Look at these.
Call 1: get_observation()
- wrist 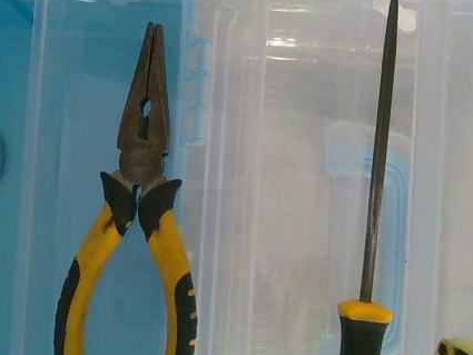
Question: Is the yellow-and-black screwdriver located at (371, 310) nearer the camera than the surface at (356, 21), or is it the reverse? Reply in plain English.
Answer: Checking the yellow-and-black screwdriver located at (371, 310) against the surface at (356, 21), the one with less depth is the yellow-and-black screwdriver located at (371, 310).

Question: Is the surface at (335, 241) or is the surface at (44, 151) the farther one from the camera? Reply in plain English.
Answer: In terms of distance to the camera, between the surface at (335, 241) and the surface at (44, 151) the larger belongs to the surface at (335, 241).

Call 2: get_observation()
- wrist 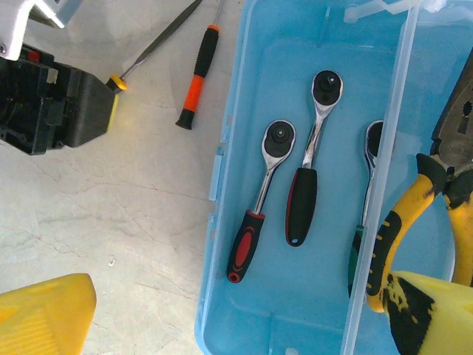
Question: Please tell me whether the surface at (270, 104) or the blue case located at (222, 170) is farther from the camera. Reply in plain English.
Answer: In terms of distance to the camera, between the surface at (270, 104) and the blue case located at (222, 170) the larger belongs to the surface at (270, 104).

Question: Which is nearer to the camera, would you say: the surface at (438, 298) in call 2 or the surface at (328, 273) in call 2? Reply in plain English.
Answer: Out of the surface at (438, 298) in call 2 and the surface at (328, 273) in call 2, closest to the camera is the surface at (438, 298) in call 2.

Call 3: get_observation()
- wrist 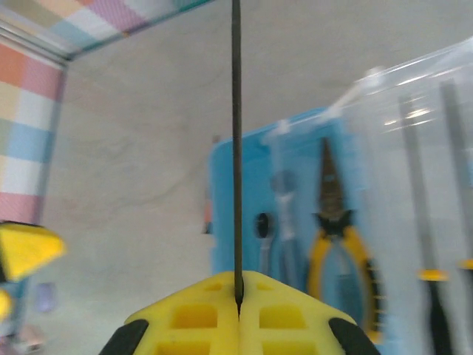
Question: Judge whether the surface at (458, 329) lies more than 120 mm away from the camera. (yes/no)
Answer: yes

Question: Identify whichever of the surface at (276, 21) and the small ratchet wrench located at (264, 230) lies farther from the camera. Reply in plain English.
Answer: Between the small ratchet wrench located at (264, 230) and the surface at (276, 21), the one that lies farther from the camera is the surface at (276, 21).

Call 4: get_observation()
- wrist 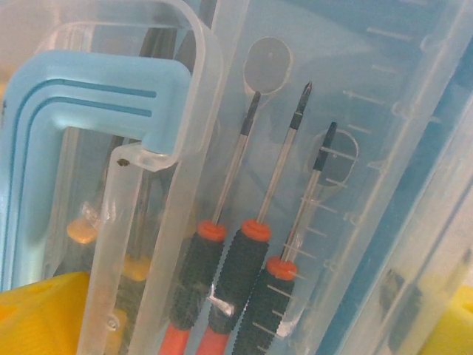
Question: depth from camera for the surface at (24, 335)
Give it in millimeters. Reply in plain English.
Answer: The depth at the surface at (24, 335) is 65 mm.

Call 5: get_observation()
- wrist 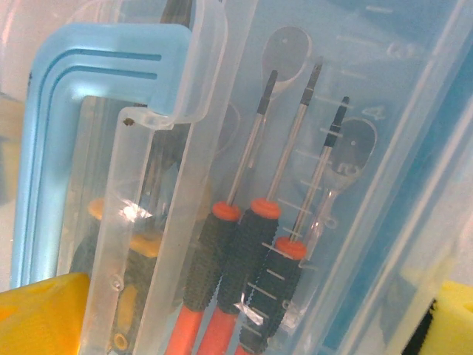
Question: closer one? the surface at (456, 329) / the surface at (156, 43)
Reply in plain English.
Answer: From the camera's viewpoint, the closer of the surface at (456, 329) and the surface at (156, 43) is the surface at (456, 329).

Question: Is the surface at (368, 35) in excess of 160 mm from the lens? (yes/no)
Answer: yes

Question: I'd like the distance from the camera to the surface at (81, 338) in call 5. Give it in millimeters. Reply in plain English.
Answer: The camera sees the surface at (81, 338) in call 5 at a depth of 85 mm.

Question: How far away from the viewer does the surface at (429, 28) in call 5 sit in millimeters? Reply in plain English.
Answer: Relative to the camera, the surface at (429, 28) in call 5 sits at a depth of 196 mm.

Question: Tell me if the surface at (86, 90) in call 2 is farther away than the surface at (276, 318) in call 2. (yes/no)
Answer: no

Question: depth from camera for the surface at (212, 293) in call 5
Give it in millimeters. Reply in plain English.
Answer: The surface at (212, 293) in call 5 appears at a camera distance of 175 mm.

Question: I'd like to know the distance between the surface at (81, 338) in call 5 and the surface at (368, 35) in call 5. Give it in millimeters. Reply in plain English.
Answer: The straight-line distance between the surface at (81, 338) in call 5 and the surface at (368, 35) in call 5 is 244 mm.

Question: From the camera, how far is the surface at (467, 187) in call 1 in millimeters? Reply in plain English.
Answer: In camera coordinates, the surface at (467, 187) in call 1 has a depth of 277 mm.

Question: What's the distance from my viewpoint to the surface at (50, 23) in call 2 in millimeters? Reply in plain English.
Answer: From where the picture was taken, the surface at (50, 23) in call 2 is about 205 mm away.

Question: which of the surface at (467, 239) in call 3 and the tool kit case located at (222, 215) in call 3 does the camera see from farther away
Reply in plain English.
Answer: Of the surface at (467, 239) in call 3 and the tool kit case located at (222, 215) in call 3, the more distant from the viewpoint is the tool kit case located at (222, 215) in call 3.

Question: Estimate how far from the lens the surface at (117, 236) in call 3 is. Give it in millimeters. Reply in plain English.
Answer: The camera sees the surface at (117, 236) in call 3 at a depth of 525 mm.

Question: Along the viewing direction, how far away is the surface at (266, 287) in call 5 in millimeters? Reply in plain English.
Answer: The estimated depth of the surface at (266, 287) in call 5 from the camera is 175 mm.

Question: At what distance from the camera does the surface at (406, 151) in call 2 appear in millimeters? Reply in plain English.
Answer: The surface at (406, 151) in call 2 sits 240 mm from the camera.

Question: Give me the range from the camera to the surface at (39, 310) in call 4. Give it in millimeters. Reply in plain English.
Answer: In camera coordinates, the surface at (39, 310) in call 4 has a depth of 69 mm.

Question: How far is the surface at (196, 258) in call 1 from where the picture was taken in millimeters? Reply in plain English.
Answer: In camera coordinates, the surface at (196, 258) in call 1 has a depth of 263 mm.

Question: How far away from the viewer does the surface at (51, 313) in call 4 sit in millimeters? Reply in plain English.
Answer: The depth at the surface at (51, 313) in call 4 is 74 mm.

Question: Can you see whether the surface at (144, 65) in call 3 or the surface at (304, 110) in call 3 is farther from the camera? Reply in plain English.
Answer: Between the surface at (304, 110) in call 3 and the surface at (144, 65) in call 3, the one that lies farther from the camera is the surface at (144, 65) in call 3.

